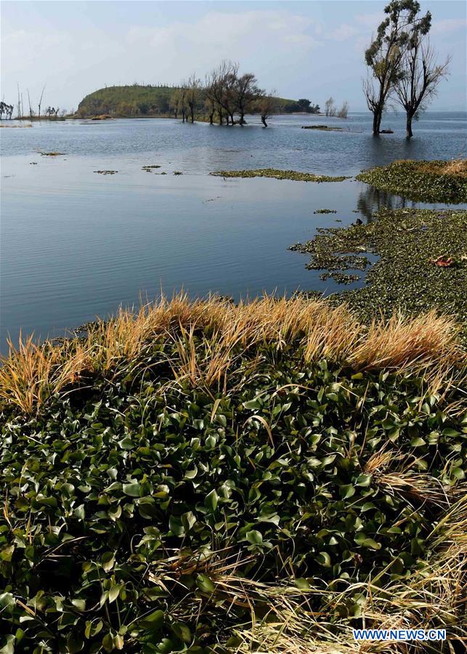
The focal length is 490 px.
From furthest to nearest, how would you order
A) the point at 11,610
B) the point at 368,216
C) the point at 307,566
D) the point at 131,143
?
1. the point at 131,143
2. the point at 368,216
3. the point at 307,566
4. the point at 11,610

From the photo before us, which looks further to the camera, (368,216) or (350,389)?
(368,216)

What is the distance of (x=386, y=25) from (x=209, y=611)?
50167 millimetres

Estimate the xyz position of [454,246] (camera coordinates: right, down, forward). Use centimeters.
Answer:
(450, -163, 995)

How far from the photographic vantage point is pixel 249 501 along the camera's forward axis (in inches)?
109

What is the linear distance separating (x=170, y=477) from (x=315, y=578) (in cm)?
94

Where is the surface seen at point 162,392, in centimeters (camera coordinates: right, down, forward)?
(-53, 49, 363)

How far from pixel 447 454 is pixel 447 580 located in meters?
1.05

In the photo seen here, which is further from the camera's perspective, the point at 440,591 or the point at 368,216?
the point at 368,216

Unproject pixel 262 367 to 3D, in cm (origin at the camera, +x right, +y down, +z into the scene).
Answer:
(24, 33, 398)

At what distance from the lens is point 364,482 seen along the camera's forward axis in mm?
2908

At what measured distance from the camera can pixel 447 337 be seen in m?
4.57

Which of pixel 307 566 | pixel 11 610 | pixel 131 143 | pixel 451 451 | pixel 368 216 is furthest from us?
pixel 131 143

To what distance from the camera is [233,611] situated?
2369mm

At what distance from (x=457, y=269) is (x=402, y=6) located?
42.7 meters

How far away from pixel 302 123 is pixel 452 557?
83.8 metres

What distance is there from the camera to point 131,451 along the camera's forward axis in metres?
3.02

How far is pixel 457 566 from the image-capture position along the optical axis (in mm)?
2557

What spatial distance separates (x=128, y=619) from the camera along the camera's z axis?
2268 millimetres

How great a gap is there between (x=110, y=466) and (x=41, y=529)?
50 centimetres

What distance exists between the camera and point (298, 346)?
434 centimetres

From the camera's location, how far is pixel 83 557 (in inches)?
99.2

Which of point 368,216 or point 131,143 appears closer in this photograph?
point 368,216
